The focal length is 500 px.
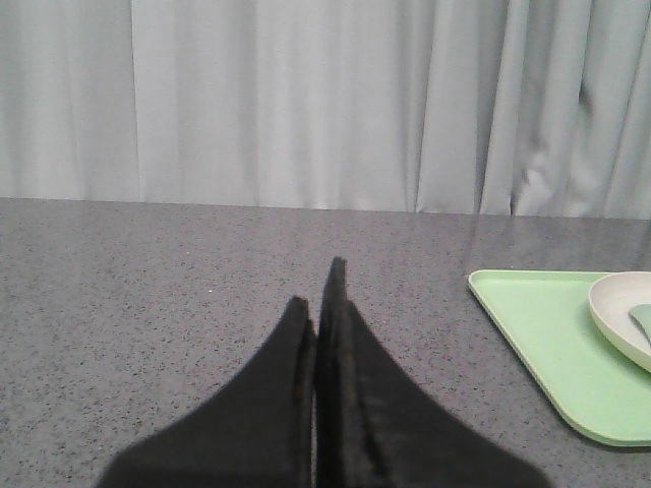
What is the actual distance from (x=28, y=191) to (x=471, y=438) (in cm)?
85.7

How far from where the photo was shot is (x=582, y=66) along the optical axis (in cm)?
77.1

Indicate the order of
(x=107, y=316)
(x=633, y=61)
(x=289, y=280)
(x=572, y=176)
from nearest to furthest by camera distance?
(x=107, y=316) < (x=289, y=280) < (x=633, y=61) < (x=572, y=176)

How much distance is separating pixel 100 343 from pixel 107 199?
395mm

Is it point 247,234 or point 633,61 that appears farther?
point 633,61

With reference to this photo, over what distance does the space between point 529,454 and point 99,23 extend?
0.717 m

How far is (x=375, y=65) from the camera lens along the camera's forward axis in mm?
741

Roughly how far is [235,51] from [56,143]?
11.88 inches

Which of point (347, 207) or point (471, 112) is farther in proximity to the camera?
point (347, 207)

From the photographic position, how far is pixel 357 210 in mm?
823

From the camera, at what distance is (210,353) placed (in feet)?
1.451

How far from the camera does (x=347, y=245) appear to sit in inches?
27.00

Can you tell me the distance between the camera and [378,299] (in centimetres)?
54.8

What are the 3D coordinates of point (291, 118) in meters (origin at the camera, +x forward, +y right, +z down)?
(0.761, -0.053, -0.157)

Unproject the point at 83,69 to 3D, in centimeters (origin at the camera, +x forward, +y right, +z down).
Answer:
(71.2, -34.3, -21.5)

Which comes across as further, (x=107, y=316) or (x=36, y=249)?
(x=36, y=249)

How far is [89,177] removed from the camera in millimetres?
770

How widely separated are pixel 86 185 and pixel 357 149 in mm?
423

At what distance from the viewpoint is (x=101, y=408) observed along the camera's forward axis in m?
0.373

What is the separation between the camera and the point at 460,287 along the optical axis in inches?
23.16

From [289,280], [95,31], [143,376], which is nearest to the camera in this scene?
[143,376]

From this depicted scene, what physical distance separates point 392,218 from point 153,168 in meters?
0.381

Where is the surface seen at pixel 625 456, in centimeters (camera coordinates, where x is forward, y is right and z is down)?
(35.8, 21.4, 16.9)
